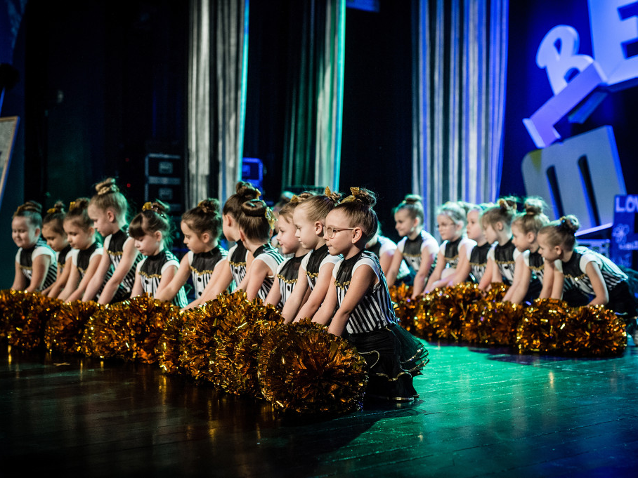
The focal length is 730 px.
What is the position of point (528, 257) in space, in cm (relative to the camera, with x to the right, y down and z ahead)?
(142, 12, 494)

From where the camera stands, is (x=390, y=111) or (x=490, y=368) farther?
(x=390, y=111)

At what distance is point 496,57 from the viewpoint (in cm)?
850

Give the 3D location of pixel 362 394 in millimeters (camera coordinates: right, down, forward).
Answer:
(171, 606, 2833)

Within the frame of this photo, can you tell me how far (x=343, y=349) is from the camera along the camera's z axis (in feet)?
9.14

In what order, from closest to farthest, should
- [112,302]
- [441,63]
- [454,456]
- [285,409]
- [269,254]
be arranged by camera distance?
[454,456]
[285,409]
[269,254]
[112,302]
[441,63]

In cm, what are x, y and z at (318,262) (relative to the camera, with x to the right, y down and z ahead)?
(0, 11, 337)

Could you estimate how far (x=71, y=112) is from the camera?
796 cm

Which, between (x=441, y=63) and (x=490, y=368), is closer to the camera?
(x=490, y=368)

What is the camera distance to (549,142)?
8.90 meters

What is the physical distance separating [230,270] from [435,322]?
1.69 m

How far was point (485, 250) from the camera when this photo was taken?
18.5 ft

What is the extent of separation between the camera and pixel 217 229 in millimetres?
4339

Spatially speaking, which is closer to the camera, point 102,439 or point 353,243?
point 102,439

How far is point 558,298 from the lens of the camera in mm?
4567

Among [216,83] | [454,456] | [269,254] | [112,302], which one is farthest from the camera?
[216,83]

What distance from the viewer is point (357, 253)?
3083mm

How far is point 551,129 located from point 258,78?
361cm

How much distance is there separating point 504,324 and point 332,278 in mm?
1861

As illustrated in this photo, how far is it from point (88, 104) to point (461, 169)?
4.29 m

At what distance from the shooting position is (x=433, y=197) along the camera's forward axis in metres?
8.46

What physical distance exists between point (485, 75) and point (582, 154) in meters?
1.49

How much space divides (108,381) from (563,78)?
23.4 ft
